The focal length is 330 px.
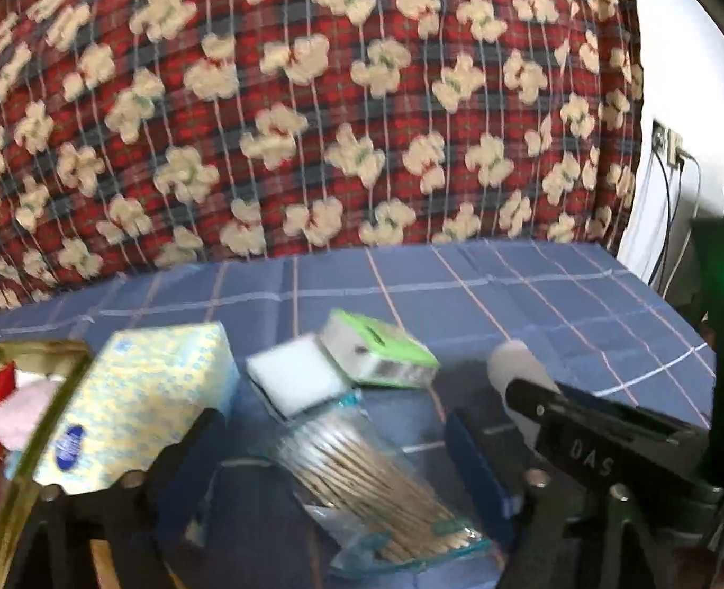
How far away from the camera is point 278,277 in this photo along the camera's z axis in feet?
1.167

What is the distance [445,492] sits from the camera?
0.150 meters

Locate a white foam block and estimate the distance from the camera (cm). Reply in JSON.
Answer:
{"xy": [297, 377], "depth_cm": 18.9}

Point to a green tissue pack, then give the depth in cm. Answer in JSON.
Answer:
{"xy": [381, 356], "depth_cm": 17.6}

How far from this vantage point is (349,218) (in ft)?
1.346

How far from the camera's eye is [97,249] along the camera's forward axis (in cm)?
32.2

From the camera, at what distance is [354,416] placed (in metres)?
0.160

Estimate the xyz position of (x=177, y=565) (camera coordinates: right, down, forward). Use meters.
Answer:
(-0.091, 0.135, 0.099)

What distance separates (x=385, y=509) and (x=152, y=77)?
42.3cm

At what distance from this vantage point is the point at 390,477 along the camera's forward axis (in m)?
0.131

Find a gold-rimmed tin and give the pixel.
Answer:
(16, 499)

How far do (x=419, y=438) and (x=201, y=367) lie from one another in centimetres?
13.6

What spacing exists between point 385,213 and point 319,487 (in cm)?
35.0

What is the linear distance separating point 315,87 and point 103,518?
0.384 meters

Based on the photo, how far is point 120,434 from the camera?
0.111 meters

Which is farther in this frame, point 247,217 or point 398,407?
point 247,217

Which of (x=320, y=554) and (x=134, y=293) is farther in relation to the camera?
(x=134, y=293)

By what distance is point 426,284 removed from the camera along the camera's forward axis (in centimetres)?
34.7

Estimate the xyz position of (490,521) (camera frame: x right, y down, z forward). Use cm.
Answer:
(3.7, 6.0, 6.7)

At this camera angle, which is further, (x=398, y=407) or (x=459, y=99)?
(x=459, y=99)

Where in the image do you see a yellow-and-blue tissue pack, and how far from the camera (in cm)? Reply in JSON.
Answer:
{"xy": [143, 404], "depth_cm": 12.8}
